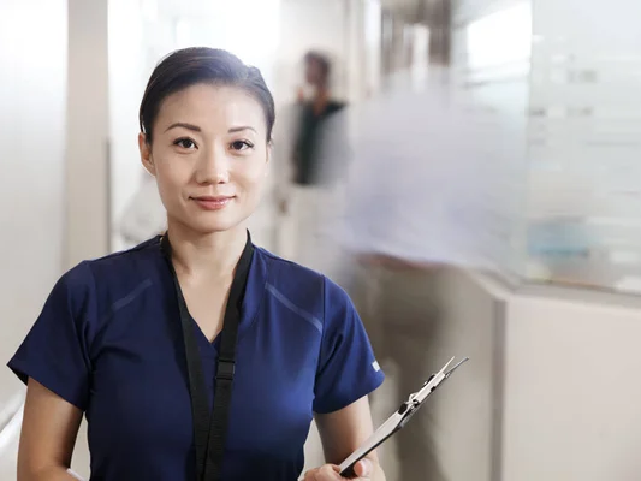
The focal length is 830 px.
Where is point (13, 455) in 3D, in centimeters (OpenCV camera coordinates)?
(-63, 44, 171)

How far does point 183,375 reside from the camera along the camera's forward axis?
890 mm

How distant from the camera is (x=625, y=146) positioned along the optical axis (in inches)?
58.0

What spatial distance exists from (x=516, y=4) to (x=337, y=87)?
0.36 metres

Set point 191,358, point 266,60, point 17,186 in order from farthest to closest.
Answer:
point 17,186 > point 266,60 > point 191,358

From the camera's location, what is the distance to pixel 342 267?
60.2 inches

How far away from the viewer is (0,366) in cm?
195

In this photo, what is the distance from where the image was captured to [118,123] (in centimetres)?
144

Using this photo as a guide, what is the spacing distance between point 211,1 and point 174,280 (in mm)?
651

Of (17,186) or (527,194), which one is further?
(17,186)

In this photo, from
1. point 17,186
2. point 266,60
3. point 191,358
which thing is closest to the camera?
point 191,358

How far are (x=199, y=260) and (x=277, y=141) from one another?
1.82 ft

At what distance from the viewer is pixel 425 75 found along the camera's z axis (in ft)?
4.91

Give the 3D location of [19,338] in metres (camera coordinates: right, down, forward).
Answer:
(-0.67, 0.22, 1.85)

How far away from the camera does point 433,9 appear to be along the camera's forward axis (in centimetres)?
148

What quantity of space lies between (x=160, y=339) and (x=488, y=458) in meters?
0.88

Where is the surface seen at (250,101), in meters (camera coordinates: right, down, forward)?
(-0.08, -0.16, 0.93)

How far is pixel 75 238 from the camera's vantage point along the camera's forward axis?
1.47 metres

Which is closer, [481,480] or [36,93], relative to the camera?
[481,480]

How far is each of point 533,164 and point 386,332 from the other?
41 centimetres

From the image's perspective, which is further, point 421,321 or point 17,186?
point 17,186

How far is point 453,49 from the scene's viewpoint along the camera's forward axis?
1488 millimetres

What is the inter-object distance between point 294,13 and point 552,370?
788mm
